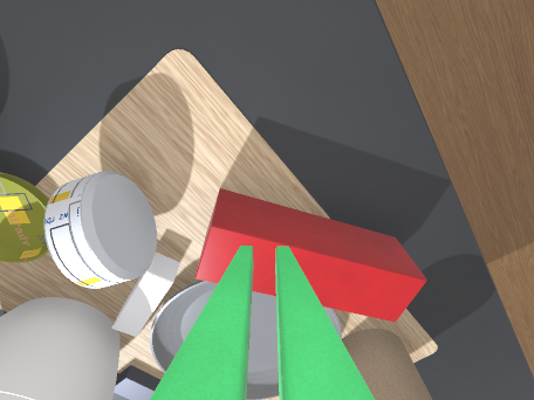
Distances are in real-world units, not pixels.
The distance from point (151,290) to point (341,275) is 17.5 cm.
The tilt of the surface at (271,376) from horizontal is 20 deg.
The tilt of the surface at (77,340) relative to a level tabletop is 78 deg.
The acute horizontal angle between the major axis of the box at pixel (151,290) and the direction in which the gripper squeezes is 57 deg.
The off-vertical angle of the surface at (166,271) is 1 deg.
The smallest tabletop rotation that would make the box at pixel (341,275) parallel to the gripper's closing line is 18 deg.
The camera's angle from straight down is 28 deg.
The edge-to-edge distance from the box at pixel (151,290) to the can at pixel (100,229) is 1.7 cm.
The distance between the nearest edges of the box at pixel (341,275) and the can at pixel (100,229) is 3.7 cm.
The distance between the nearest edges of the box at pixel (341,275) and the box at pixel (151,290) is 4.5 cm.
